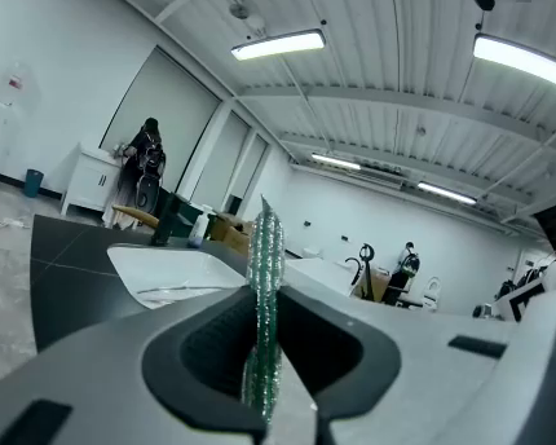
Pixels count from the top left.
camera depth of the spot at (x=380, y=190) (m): 4.584
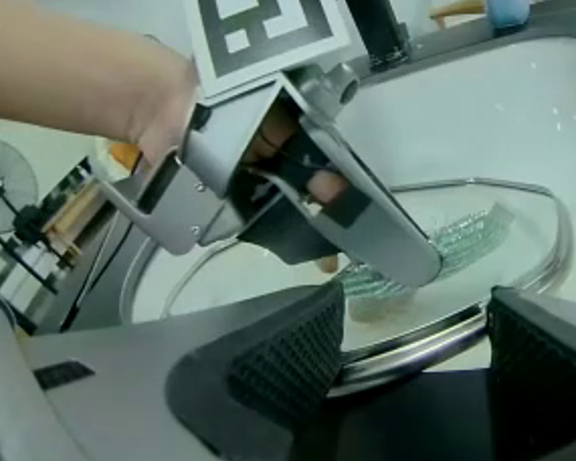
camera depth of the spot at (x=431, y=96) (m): 0.282
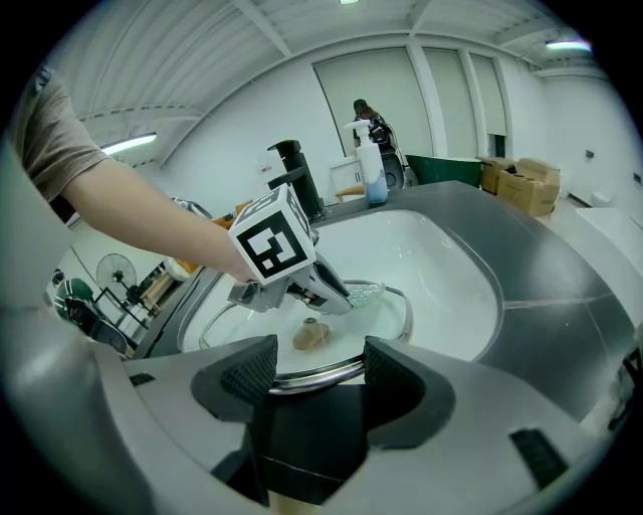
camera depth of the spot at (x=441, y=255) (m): 0.186
